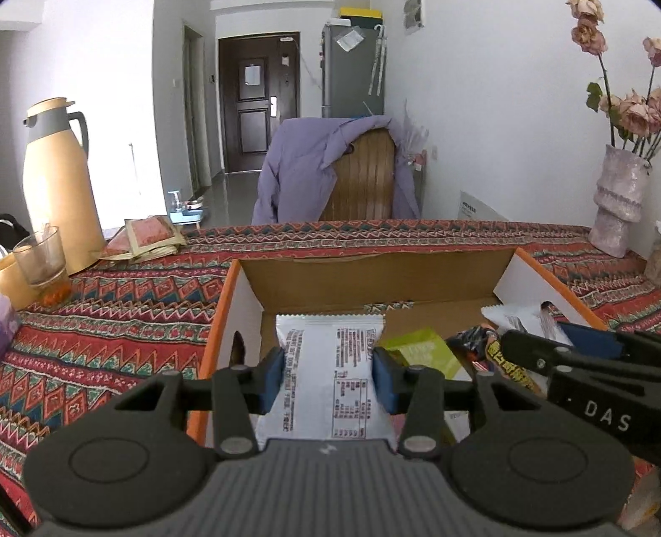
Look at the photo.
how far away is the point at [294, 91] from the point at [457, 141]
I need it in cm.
Roughly 333.8 cm in a straight line.
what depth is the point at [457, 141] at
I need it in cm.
The camera is 145.3 cm from the point at [457, 141].
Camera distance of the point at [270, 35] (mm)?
About 3490 mm.
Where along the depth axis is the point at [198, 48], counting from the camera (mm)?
Estimated at 2871 mm.
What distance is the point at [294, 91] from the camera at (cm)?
It's about 396.5 cm away.
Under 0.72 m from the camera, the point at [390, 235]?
yes
